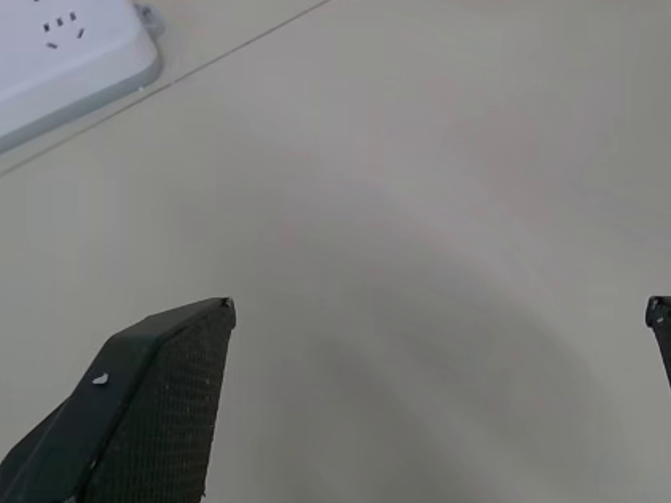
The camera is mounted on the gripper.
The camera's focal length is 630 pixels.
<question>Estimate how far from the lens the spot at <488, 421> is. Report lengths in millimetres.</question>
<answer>180</answer>
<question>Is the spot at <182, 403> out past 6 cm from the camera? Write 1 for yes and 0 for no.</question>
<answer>1</answer>
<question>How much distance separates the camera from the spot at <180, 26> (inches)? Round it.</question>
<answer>12</answer>
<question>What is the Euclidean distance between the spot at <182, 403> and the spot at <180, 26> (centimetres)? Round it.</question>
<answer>27</answer>
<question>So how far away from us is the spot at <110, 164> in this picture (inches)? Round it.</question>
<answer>11</answer>
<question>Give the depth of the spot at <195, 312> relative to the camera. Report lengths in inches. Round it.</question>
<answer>4</answer>
